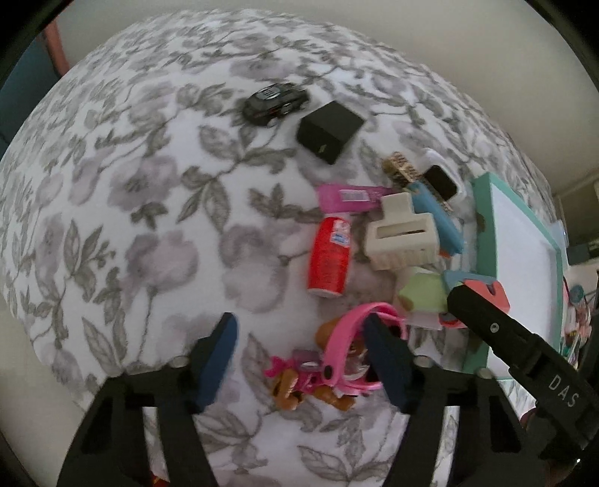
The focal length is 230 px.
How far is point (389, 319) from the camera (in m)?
0.13
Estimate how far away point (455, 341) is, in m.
0.17
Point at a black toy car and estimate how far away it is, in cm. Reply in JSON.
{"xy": [275, 100], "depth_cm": 16.6}
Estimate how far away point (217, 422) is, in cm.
12.6
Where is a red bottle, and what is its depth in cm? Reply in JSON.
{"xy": [329, 261], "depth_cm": 14.6}
